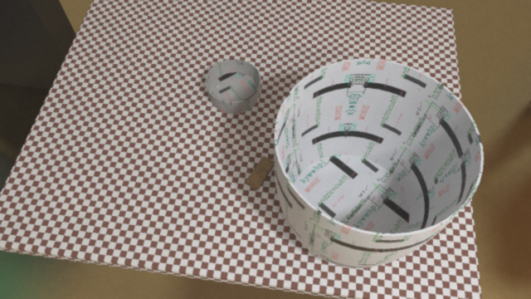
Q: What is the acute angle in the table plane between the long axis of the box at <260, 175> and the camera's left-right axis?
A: 59 degrees
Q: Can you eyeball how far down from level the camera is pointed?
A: 60 degrees
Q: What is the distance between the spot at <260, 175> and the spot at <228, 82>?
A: 8.4 in
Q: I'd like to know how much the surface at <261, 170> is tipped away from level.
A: 1 degree
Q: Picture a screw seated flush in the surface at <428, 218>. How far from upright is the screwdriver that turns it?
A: 79 degrees
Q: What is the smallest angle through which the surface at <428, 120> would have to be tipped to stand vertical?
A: 3 degrees
